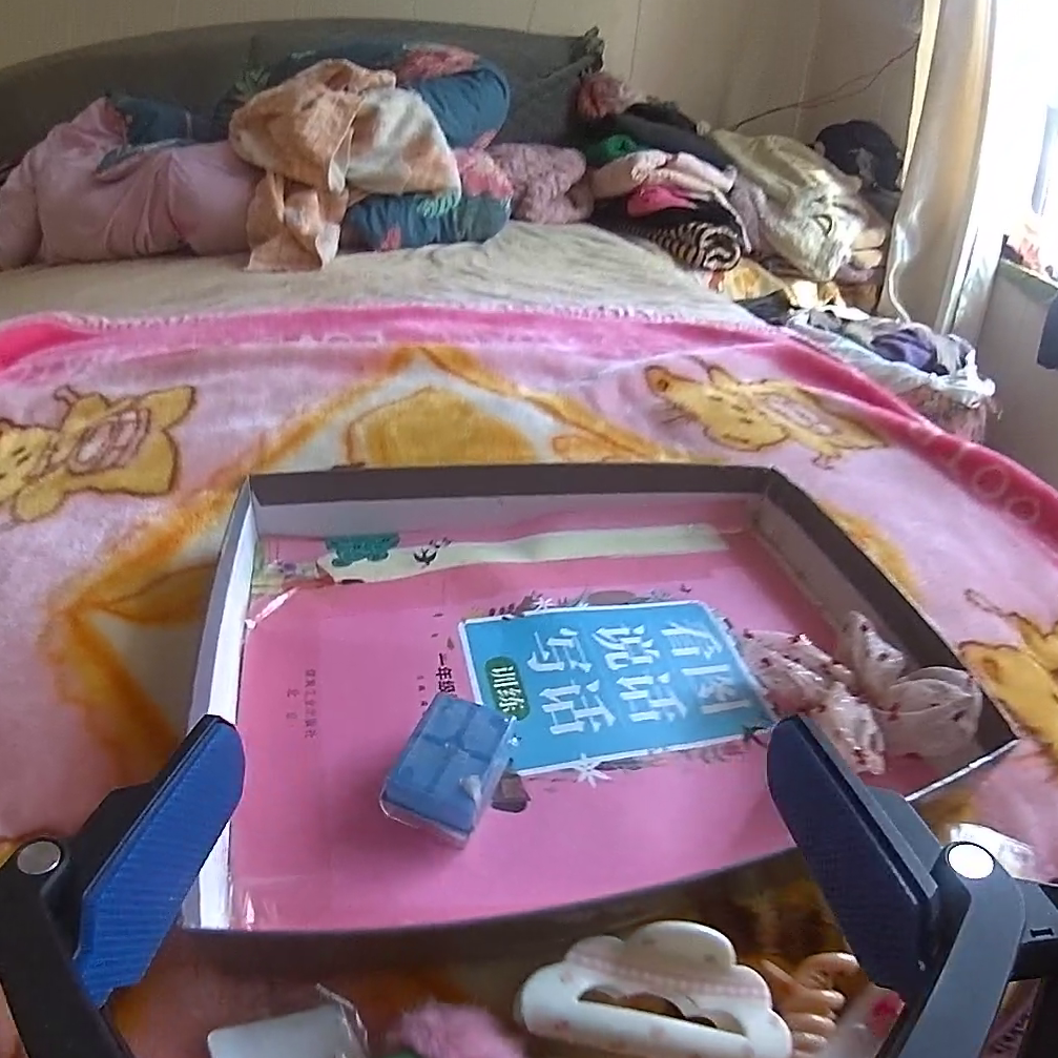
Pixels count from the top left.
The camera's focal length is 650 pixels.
Query: Reading the picture as a north-up map, is the pink fluffy clip further north than the dotted fabric scrunchie?
Result: No
Query: Which way should I push the pink fluffy clip to get it closer to the dotted fabric scrunchie: left or right, from the camera's view?
Result: Right
Query: Turn the picture upside down. Is the dotted fabric scrunchie now to the right or left of the pink fluffy clip?
Result: Left
Query: Which is safer from a crop that removes the bottom part of the photo, the dotted fabric scrunchie or the pink fluffy clip?
Result: The dotted fabric scrunchie
Query: For a person standing where the camera is and facing the same way, which hand, right or left, is farther from the shallow cardboard tray at pixel <220, 614>?
Result: Right
